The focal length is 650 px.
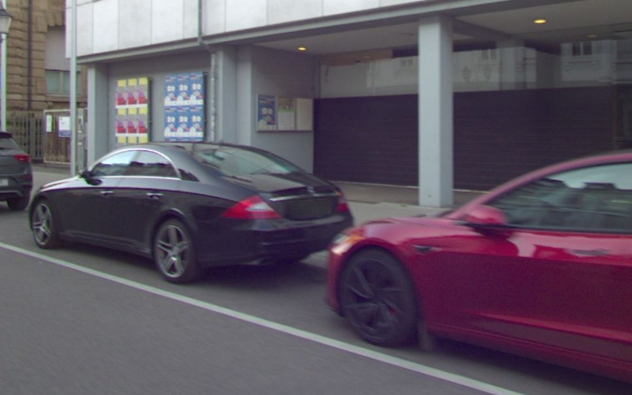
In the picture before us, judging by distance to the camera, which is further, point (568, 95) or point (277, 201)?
point (568, 95)

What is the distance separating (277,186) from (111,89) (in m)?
15.7

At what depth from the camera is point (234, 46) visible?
16177 mm

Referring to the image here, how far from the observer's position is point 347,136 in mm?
16833

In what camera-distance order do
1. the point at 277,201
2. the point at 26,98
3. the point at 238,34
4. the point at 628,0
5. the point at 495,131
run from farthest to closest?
the point at 26,98, the point at 238,34, the point at 495,131, the point at 628,0, the point at 277,201

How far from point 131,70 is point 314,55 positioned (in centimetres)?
606

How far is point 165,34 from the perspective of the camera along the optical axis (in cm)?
1684

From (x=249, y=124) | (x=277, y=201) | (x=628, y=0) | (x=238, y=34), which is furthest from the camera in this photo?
(x=249, y=124)

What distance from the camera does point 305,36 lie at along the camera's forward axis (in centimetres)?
1438

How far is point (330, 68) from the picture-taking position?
17.4m

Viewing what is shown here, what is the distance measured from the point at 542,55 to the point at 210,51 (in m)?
7.92

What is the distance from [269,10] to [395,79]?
3.71 metres

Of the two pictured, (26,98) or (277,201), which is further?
(26,98)

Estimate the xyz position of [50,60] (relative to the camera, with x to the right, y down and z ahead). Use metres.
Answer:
(-11.57, -5.84, 28.38)

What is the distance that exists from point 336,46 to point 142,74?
6727 mm

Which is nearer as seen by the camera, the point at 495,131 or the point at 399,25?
the point at 399,25

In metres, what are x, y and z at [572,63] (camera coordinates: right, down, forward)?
(6.24, -3.15, 15.37)

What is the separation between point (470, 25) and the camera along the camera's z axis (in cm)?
1236

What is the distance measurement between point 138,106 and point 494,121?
1057cm

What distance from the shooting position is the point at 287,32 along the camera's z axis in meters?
13.9

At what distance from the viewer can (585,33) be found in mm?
13119

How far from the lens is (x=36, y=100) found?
27578 mm

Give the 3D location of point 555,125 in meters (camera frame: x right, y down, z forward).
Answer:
(4.86, -1.42, 13.00)
